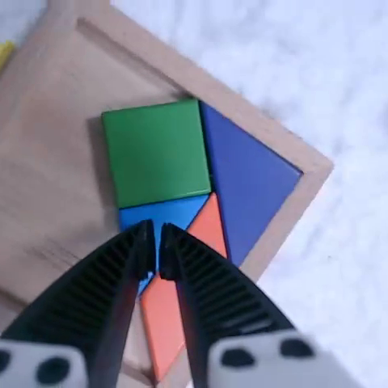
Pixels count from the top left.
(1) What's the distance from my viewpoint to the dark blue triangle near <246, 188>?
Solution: Roughly 13.7 centimeters
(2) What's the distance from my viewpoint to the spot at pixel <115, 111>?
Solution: Roughly 13.1 centimeters
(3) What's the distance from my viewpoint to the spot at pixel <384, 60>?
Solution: Roughly 15.1 centimeters
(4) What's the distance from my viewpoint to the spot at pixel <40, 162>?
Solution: Roughly 13.5 centimeters
